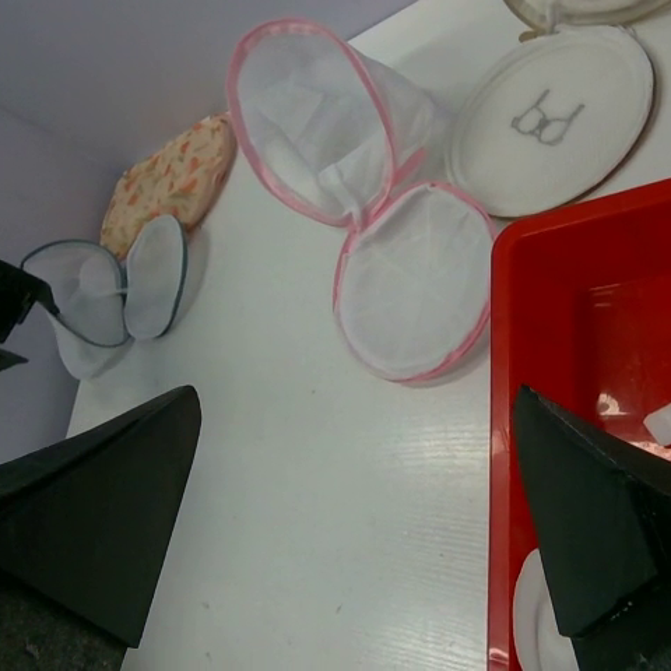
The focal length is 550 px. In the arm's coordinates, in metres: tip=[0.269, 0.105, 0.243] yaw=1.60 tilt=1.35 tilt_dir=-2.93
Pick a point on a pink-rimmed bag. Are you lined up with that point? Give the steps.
Pink-rimmed bag: at (336, 132)
Going straight down, the gripper lands at: (624, 489)
Error right in the picture ≈ -0.180 m
Error up in the picture ≈ 0.324 m
Picture right, in the arm's axes = (cos(yaw), sin(yaw)) = (cos(1.60), sin(1.60)) = (-0.029, 1.000)
Picture up, in the arm's axes = (-sin(yaw), cos(yaw)) = (-1.000, -0.029)
Move = error right × picture right + error up × picture up = -0.180 × (-0.029, 1.000) + 0.324 × (-1.000, -0.029) = (-0.319, -0.189) m
Goal = tip + move = (0.269, 0.105) + (-0.319, -0.189) = (-0.050, -0.084) m
Distance to move = √((-0.319)² + (-0.189)²) = 0.371 m
Lined up (within 0.02 m)? 0.371 ≥ 0.02, so no
